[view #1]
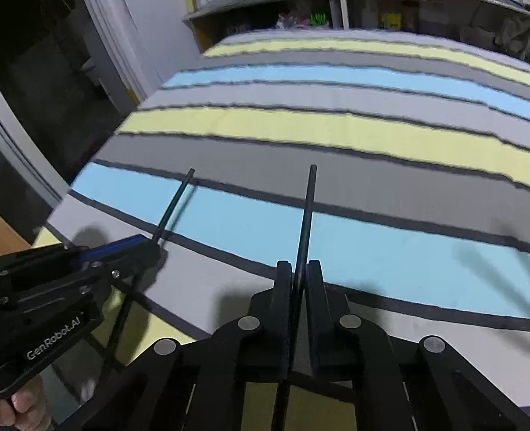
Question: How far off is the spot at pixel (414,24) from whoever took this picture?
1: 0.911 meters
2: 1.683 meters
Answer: 1

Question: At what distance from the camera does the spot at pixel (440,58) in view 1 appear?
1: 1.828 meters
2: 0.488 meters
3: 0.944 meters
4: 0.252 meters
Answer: 4

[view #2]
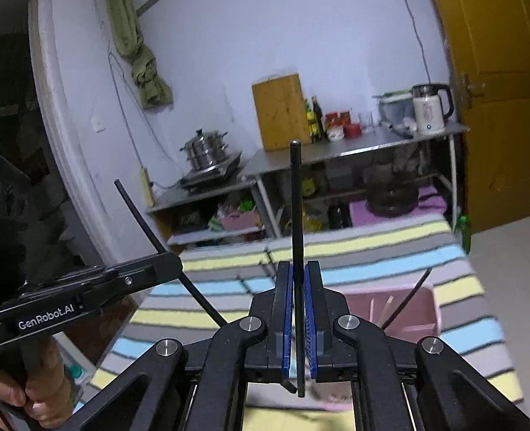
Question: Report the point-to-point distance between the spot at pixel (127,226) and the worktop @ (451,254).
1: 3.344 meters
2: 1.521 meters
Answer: 2

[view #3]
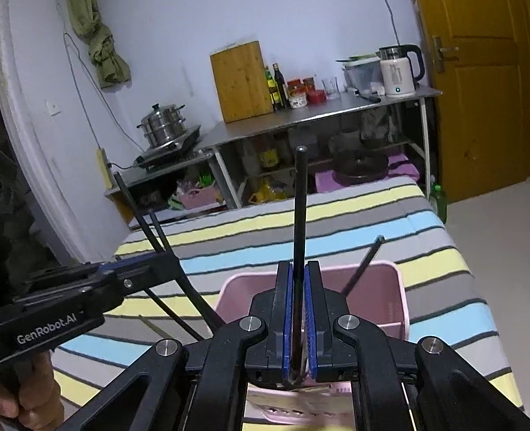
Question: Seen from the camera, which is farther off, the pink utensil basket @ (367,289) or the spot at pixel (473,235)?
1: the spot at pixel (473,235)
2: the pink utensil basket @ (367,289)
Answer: 1

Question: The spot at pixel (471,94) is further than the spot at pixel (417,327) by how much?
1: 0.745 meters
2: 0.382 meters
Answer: 1

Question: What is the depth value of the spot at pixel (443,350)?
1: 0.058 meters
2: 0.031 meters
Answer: 1

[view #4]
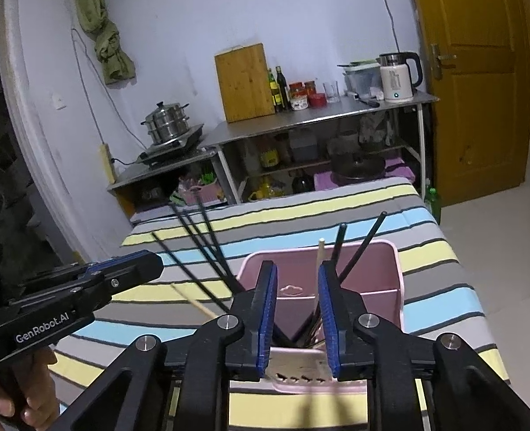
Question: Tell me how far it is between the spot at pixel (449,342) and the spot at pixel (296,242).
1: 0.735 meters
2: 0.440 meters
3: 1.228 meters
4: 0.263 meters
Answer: 2

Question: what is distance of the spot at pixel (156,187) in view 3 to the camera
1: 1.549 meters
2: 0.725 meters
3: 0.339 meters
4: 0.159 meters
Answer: 1

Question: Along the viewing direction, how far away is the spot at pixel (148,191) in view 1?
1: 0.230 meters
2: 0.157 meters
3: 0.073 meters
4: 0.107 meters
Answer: 1

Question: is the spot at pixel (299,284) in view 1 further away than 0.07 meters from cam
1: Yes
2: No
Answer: 1

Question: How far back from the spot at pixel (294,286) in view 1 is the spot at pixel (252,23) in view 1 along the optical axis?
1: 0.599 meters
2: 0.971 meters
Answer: 2

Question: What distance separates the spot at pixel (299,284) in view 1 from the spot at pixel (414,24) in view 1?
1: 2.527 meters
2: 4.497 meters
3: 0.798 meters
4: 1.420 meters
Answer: 4

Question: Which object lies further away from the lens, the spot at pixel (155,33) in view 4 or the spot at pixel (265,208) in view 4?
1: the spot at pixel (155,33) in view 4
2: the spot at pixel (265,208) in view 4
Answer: 1

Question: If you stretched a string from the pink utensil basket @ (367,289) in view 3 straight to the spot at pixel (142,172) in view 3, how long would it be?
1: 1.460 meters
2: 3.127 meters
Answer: 1

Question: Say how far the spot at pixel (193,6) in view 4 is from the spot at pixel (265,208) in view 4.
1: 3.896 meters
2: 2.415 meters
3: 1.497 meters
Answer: 3

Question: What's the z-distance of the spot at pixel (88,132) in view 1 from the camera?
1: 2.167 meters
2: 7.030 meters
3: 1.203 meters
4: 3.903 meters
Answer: 1

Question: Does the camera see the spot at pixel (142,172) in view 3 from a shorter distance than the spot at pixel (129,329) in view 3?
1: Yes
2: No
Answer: 2

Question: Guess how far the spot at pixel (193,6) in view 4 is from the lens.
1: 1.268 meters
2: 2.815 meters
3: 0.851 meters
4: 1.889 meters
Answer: 1

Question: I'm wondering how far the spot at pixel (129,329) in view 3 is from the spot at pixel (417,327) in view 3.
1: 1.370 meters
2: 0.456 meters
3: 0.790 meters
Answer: 2

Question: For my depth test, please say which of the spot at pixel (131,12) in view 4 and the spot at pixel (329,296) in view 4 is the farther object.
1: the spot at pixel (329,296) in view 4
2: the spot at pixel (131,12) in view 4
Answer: 2

